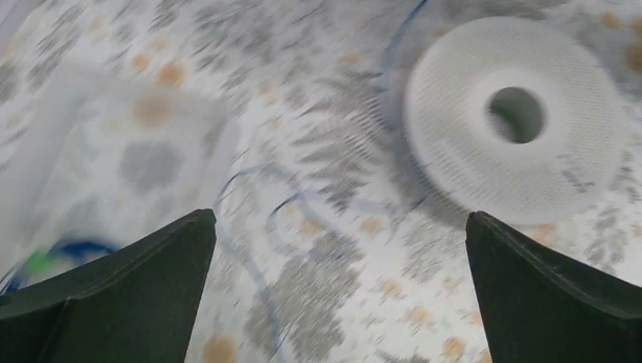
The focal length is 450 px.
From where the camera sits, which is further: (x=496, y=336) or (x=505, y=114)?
(x=505, y=114)

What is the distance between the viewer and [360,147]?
46.1cm

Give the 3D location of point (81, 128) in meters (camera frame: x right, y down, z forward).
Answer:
(-0.244, -0.054, 0.472)

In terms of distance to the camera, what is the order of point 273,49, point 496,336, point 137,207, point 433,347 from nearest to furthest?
point 496,336 < point 433,347 < point 137,207 < point 273,49

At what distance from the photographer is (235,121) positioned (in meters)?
0.471

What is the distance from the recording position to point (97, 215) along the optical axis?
0.452m

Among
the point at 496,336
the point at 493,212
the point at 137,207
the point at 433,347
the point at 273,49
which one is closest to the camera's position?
the point at 496,336

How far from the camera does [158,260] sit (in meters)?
0.107

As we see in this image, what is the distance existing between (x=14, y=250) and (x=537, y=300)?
1.590ft

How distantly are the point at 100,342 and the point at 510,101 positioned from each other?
0.416 metres

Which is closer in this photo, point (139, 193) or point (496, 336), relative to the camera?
point (496, 336)

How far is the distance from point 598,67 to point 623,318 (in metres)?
0.419

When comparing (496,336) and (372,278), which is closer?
(496,336)

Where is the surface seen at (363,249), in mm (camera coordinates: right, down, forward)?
(42, 65, 437)

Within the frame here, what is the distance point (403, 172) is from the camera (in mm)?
454

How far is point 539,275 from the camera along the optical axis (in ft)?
0.303

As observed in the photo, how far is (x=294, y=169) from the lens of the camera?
45.7 cm

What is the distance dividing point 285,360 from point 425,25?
0.373 metres

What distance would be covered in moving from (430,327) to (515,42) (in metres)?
0.278

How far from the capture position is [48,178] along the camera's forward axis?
0.461 m

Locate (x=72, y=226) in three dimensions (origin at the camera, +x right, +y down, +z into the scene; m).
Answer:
(-0.238, 0.043, 0.449)

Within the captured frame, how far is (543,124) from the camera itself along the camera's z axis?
39.6cm

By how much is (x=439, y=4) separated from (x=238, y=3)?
0.226 m
